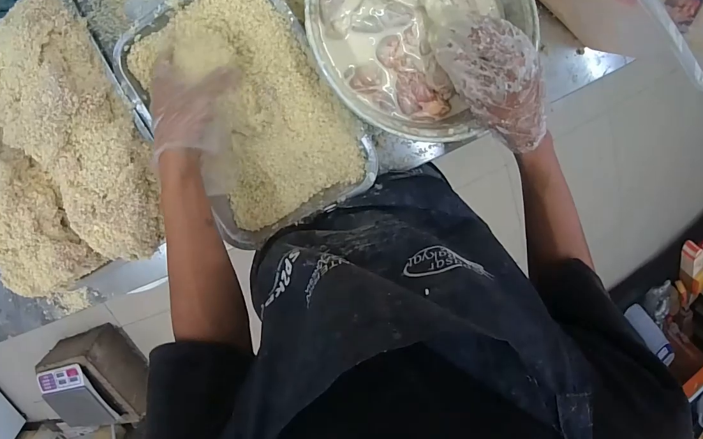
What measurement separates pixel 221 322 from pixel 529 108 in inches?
14.02

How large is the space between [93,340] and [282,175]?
56.44 inches

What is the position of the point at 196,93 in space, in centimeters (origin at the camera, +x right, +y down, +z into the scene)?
(-14.4, -12.1, 34.0)

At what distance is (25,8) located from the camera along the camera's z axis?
284mm

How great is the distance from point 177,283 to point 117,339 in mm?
1459

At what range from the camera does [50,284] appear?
0.379 metres

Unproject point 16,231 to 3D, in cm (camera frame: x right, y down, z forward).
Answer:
(-39.3, 2.0, 34.4)

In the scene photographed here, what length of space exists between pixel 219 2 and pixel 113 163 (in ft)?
0.715

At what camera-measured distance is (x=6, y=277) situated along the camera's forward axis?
346 mm

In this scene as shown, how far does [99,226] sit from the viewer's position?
0.387 m

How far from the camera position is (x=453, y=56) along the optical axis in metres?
0.341

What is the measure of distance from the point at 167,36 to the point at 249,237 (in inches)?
10.59

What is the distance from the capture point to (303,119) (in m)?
0.430

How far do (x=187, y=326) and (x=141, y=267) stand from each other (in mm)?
253

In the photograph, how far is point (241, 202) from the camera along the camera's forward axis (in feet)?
1.606

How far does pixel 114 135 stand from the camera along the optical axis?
1.201 feet

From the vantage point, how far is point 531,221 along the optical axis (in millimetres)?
383

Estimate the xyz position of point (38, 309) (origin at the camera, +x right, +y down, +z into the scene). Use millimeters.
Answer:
(-540, 172, 523)
